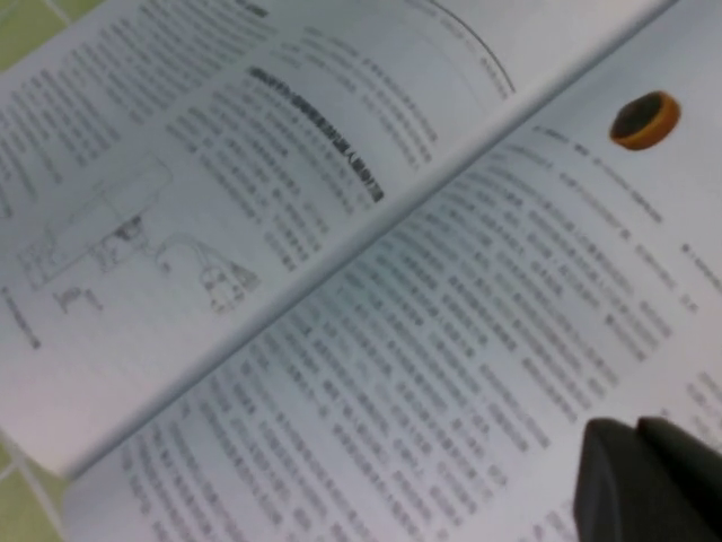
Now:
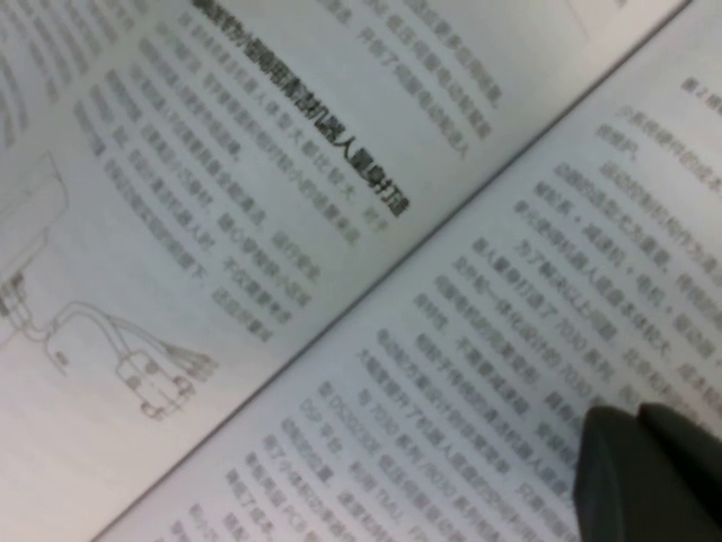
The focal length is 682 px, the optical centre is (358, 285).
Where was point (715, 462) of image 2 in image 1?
on the gripper
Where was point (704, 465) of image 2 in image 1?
on the gripper
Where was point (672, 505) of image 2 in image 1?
on the gripper
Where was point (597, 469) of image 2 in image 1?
on the gripper
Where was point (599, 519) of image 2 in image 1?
on the gripper
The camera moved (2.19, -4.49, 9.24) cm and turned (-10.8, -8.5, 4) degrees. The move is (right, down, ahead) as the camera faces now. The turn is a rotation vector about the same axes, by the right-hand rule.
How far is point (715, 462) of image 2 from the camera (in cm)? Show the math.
Match in image 1: it moves with the camera, so can't triangulate
Depth: about 9.7 cm
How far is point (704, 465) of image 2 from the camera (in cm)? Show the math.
Match in image 1: it moves with the camera, so can't triangulate
Depth: about 9.6 cm
